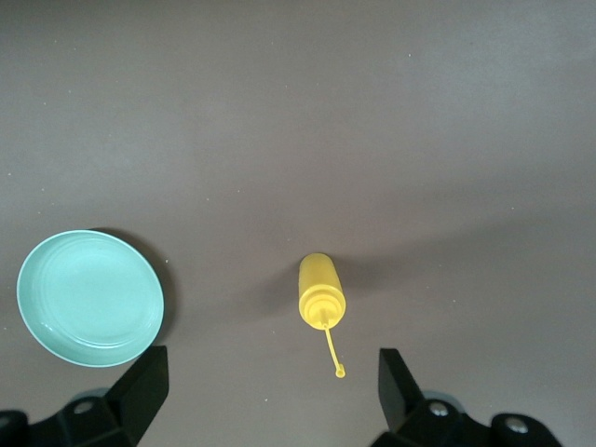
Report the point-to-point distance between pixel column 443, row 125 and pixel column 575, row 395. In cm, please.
45.6
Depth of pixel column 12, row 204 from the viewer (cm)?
48.8
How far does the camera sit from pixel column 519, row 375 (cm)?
53.4
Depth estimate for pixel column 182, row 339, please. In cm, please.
52.5
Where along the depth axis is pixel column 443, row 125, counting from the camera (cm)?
46.5
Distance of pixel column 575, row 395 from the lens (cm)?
54.0
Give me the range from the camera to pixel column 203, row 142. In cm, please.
47.1
